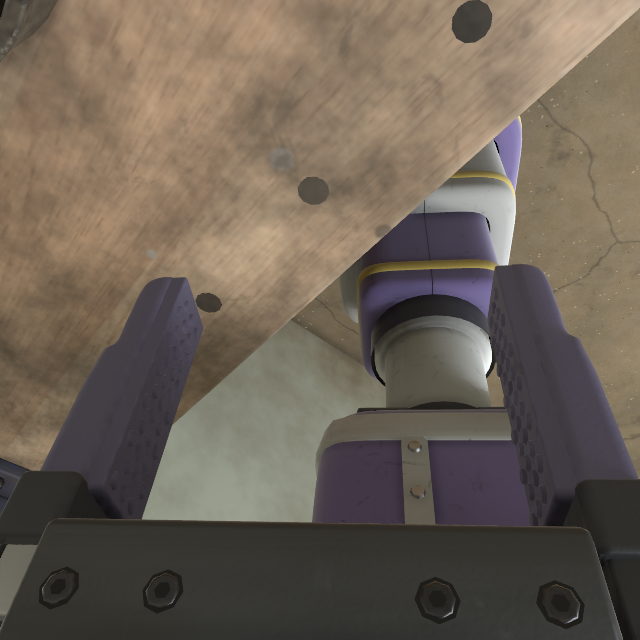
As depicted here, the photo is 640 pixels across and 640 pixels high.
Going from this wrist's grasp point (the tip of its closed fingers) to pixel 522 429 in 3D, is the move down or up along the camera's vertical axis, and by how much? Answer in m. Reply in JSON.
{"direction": "down", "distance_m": 0.024}

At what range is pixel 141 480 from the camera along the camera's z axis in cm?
10.1

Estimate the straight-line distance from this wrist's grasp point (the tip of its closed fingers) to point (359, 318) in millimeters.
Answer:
436

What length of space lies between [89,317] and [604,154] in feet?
3.88

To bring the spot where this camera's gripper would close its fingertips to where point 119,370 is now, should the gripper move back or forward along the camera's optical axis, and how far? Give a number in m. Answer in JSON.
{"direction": "back", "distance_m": 0.024}

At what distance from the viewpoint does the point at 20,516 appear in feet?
0.27

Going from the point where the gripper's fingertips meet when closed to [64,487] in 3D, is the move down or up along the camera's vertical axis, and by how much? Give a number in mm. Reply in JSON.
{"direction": "down", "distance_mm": 31}

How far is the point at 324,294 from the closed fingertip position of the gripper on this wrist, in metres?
1.41

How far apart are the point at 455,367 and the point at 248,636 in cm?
43.2

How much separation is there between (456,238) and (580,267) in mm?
1005

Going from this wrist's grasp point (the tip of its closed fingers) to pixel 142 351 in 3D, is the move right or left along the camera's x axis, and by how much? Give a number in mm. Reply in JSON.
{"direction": "left", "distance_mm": 40}

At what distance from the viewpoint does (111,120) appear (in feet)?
1.01

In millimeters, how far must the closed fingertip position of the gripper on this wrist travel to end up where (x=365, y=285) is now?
408

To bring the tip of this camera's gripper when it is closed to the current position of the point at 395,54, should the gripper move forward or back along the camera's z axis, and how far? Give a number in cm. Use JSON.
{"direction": "forward", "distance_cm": 14.4}

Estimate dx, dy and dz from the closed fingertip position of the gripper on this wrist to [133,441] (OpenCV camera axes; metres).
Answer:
(-0.037, 0.027, -0.032)

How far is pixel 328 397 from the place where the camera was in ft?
5.02

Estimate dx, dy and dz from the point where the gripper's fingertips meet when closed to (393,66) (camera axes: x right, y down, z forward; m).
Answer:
(0.033, -0.122, 0.148)

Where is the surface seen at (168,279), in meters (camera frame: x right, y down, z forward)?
(-0.035, -0.009, 0.127)

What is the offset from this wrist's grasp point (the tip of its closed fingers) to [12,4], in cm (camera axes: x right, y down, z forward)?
(-12.9, -12.3, 9.4)

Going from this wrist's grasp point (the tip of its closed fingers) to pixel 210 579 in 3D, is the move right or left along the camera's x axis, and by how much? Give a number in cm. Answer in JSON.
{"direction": "left", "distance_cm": 1.7}
